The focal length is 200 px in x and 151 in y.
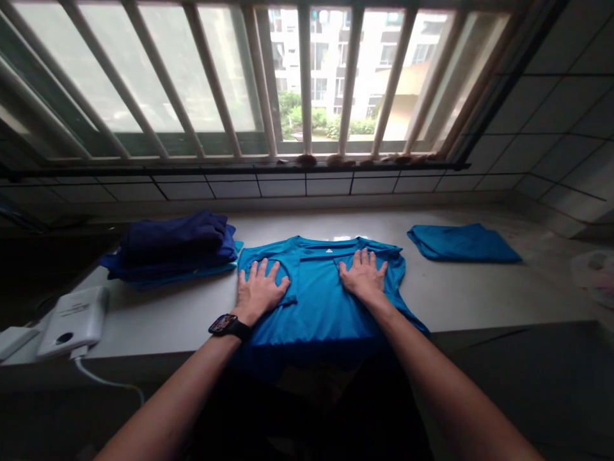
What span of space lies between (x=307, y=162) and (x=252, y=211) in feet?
0.887

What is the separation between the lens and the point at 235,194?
2.187 feet

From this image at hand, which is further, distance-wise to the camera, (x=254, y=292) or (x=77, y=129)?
(x=77, y=129)

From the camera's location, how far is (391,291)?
403mm

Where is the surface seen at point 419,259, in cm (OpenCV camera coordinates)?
(28.2, 9.8, 49.0)

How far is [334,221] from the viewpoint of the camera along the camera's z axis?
26.01 inches

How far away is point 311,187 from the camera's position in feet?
2.173

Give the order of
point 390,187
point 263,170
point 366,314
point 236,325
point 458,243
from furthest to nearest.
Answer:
point 390,187
point 263,170
point 458,243
point 366,314
point 236,325

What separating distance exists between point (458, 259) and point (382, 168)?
40.3cm

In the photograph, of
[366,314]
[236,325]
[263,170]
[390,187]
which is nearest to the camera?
[236,325]

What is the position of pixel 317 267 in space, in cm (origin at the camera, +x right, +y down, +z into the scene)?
(2.6, 11.7, 47.3)

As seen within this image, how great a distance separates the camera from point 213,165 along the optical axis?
602 mm

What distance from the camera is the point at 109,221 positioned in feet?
2.155

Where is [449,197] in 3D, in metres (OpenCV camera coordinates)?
(0.503, -0.153, 0.696)

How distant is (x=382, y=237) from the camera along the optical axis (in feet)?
1.959

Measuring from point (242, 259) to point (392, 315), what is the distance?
36.0 centimetres

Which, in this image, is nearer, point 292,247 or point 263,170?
point 292,247

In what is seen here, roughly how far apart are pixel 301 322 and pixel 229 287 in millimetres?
189

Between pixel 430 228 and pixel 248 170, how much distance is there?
572 millimetres

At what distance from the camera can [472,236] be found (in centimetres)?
53.7

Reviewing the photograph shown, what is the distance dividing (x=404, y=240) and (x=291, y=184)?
415mm

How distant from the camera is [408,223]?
0.637 metres
